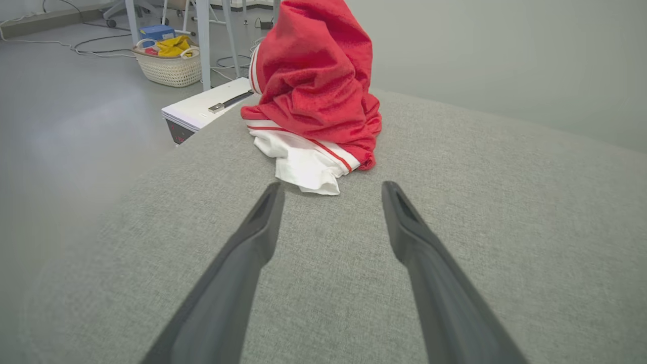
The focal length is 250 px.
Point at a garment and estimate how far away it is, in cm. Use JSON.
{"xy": [316, 86], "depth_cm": 22.2}
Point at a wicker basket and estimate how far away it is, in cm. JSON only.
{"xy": [169, 68], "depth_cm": 110.7}
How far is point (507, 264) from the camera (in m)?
0.19
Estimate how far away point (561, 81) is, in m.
0.52
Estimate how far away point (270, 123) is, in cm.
28.2
